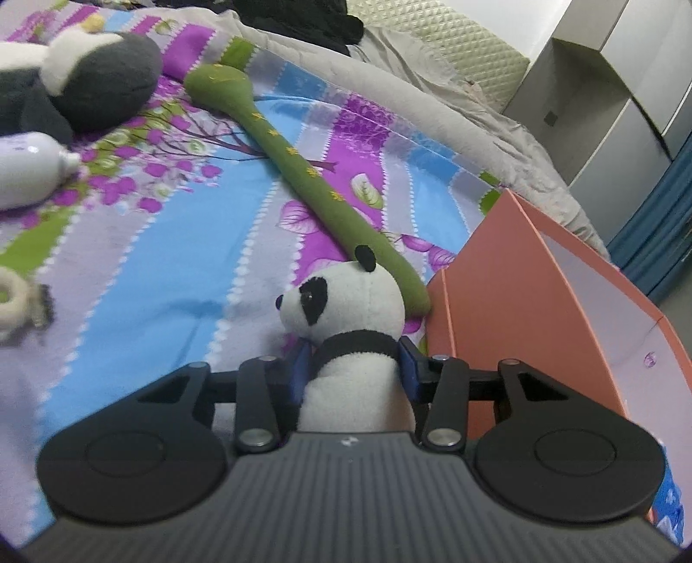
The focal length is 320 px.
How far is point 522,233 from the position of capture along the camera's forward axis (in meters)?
0.171

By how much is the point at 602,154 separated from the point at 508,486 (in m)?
1.997

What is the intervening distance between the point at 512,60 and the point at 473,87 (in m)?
0.812

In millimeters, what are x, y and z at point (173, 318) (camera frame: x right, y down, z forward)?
(-99, 27, 158)

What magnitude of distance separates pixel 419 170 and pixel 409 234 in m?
0.151

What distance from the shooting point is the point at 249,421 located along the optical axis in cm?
6.7

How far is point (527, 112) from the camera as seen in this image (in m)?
1.608

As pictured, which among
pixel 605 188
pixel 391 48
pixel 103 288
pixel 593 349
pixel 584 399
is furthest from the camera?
pixel 605 188

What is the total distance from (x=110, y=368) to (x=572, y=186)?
2.007m

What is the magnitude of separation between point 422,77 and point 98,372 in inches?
36.32

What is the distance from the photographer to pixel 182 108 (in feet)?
0.989

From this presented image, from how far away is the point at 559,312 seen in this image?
0.402 feet

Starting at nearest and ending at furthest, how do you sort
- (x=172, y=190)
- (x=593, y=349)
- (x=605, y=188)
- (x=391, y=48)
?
(x=593, y=349)
(x=172, y=190)
(x=391, y=48)
(x=605, y=188)

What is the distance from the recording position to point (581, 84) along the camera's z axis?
1402 mm

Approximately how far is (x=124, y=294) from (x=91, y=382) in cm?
5.9

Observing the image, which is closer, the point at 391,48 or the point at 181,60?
the point at 181,60

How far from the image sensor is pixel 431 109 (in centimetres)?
49.1

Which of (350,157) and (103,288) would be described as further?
(350,157)

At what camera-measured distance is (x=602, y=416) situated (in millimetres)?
55

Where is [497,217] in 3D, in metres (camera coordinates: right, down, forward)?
(0.102, -0.036, 0.206)

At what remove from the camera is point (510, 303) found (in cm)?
16.0

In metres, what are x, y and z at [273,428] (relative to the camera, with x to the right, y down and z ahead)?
(-0.017, 0.036, 0.065)

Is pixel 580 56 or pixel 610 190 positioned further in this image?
pixel 610 190
